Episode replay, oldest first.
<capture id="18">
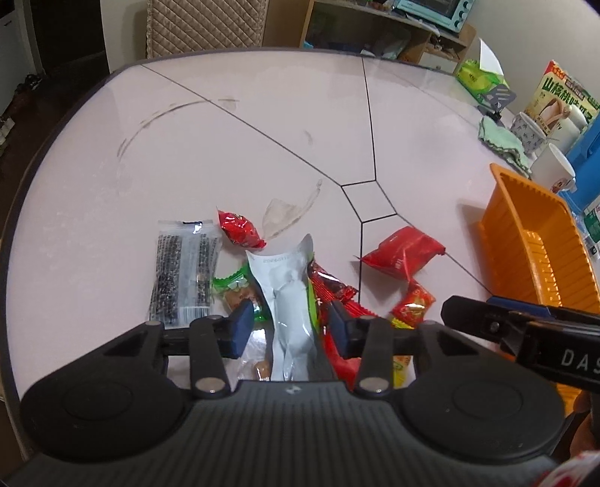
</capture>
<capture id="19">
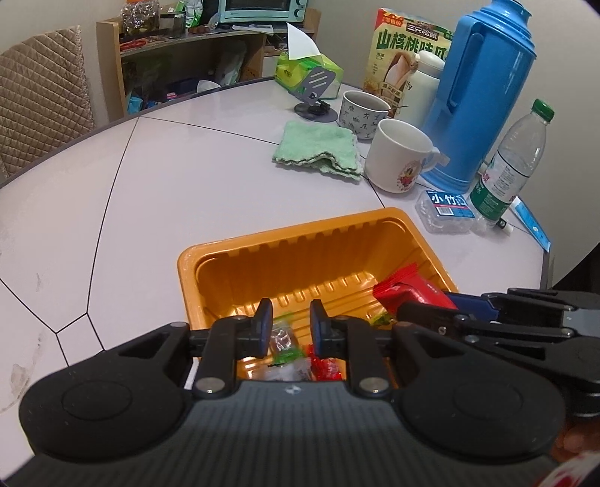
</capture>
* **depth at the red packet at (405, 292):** 6.8 inches
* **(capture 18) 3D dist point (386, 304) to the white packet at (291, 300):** 3.6 inches
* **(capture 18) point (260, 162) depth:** 10.6 inches
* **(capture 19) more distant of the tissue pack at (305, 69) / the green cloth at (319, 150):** The tissue pack
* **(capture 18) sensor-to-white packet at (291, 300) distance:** 6.5 inches
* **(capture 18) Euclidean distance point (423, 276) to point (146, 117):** 13.7 inches
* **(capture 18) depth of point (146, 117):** 11.1 inches
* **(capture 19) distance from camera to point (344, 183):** 15.2 inches
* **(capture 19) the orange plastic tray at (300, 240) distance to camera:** 9.0 inches
